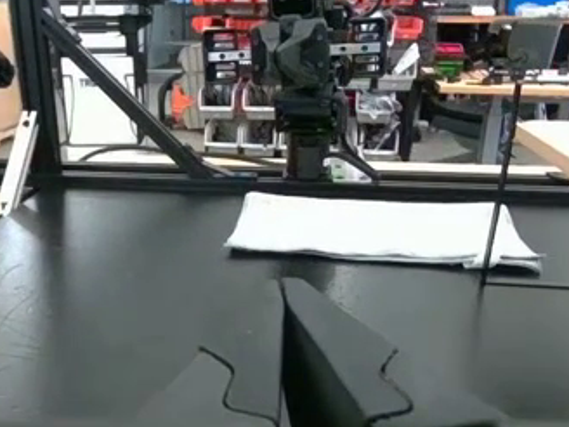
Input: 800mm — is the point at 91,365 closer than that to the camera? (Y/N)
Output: Y
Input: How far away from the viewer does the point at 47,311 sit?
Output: 453mm
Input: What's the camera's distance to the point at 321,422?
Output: 76mm
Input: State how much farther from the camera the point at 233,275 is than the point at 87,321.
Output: 90mm
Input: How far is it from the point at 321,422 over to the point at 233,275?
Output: 460mm
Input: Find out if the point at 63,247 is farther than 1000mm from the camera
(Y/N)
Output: N
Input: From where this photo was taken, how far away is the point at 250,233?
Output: 611mm
